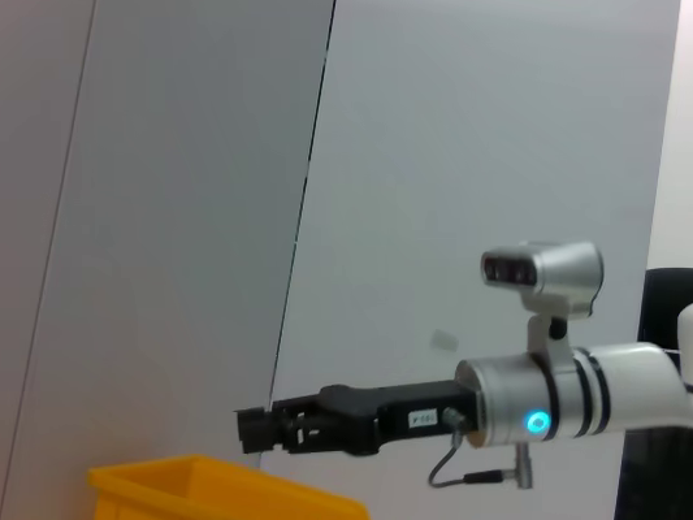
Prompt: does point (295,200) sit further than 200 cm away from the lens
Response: Nope

